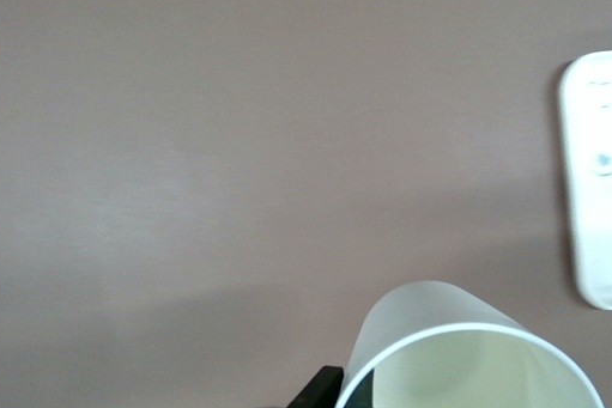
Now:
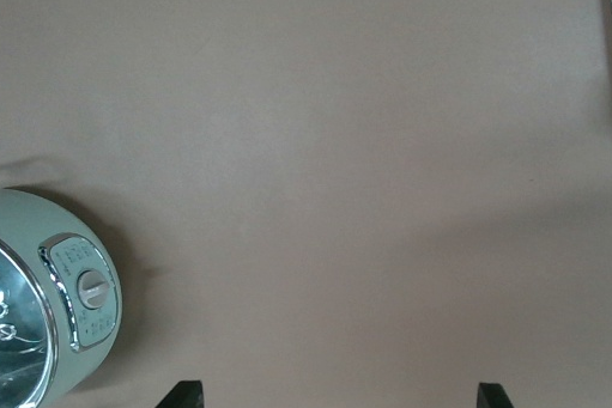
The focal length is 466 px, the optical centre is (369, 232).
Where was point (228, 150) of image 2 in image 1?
[29, 264]
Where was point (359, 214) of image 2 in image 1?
[219, 366]
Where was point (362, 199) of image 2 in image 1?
[224, 345]
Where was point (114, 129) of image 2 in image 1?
out of view
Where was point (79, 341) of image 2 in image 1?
out of view
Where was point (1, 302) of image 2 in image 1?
out of view
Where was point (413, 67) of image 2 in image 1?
[306, 172]
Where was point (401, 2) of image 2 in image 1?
[295, 88]
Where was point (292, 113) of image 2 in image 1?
[131, 219]
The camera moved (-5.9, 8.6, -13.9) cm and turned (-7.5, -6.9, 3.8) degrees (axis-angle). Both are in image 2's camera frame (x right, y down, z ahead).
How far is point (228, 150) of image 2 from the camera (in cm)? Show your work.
Same point in image 1: (29, 264)
Lens distortion: small
With the camera's turn undone = (29, 264) rotated by (7.5, 6.9, -3.8) degrees = (110, 222)
Shift in x = 110 − 228 = -118 px
Pixels from centre = 110 − 369 = -259 px
Depth = (focal length × move right − pixels from centre × move ahead) ÷ shift = (466 × (-5.9) − (-259) × (-13.9)) ÷ (-118) = (-2749.4 − 3600.1) ÷ (-118) = -6349.5 ÷ (-118) = 53.8 cm
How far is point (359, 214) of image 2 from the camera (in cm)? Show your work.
Same point in image 1: (219, 366)
Lens distortion: small
With the camera's turn undone = (219, 366) rotated by (7.5, 6.9, -3.8) degrees = (289, 306)
Shift in y = 306 − 214 = 92 px
Pixels from centre = 306 − 232 = 74 px
Depth = (focal length × move down − pixels from centre × move ahead) ÷ shift = (466 × 8.6 − 74 × (-13.9)) ÷ 92 = (4007.6 − (-1028.6)) ÷ 92 = 5036.2 ÷ 92 = 54.7 cm
